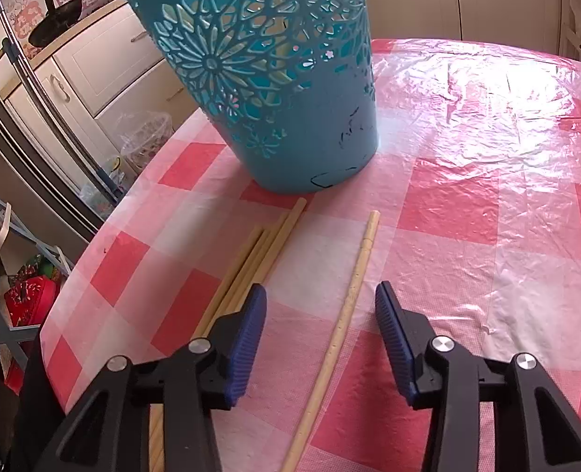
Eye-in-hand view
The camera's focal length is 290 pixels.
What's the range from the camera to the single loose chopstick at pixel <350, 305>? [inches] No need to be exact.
5
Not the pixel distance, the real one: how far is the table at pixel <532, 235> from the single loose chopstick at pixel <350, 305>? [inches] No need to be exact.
4
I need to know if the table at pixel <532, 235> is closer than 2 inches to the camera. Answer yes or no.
no
